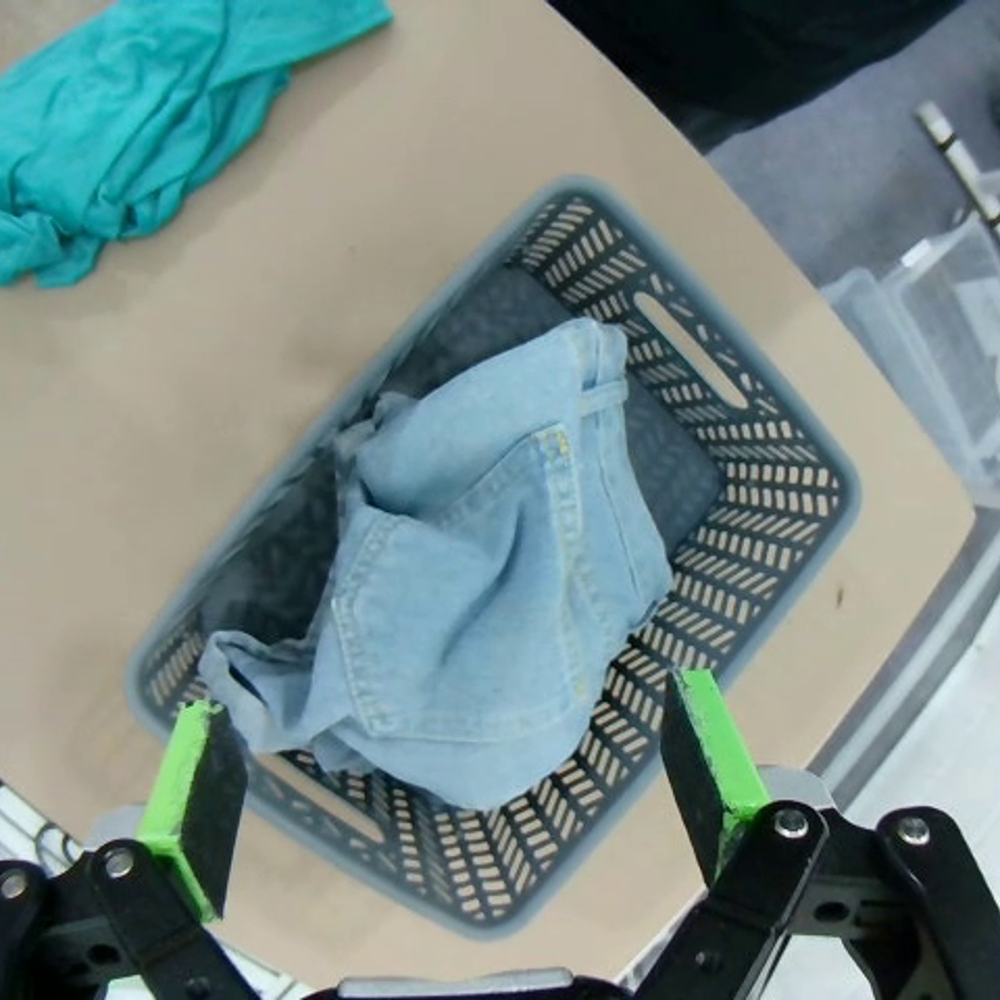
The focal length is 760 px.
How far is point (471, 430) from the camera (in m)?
0.31
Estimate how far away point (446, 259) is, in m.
0.41
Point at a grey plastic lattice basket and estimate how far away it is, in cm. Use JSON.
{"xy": [748, 530], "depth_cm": 42.0}
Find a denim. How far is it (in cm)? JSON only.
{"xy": [498, 567], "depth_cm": 30.7}
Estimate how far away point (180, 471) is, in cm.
37.1
